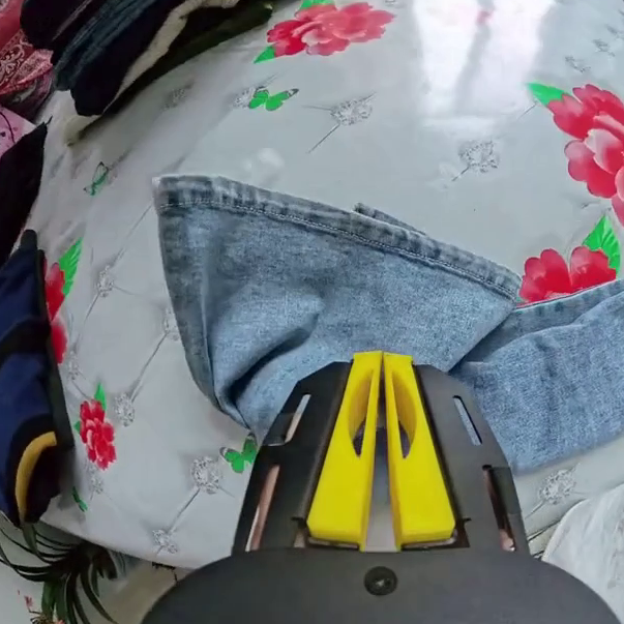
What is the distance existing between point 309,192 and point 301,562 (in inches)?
8.97

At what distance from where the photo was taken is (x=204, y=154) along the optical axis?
0.259m

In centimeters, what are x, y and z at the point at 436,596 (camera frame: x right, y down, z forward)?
(1.9, 5.0, 3.2)

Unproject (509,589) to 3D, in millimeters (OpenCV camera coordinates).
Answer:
(33, 51, 28)

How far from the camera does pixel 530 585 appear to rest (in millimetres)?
27

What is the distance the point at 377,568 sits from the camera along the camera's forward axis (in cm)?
4.0

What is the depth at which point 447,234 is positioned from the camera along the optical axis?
194 millimetres

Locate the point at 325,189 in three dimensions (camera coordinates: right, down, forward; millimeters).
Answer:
(7, -95, 221)

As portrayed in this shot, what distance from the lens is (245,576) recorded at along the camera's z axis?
42mm

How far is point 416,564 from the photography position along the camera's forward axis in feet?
0.127

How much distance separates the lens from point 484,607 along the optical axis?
27mm

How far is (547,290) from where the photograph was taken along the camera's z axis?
0.166m

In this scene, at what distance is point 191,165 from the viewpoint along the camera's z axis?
0.261 metres
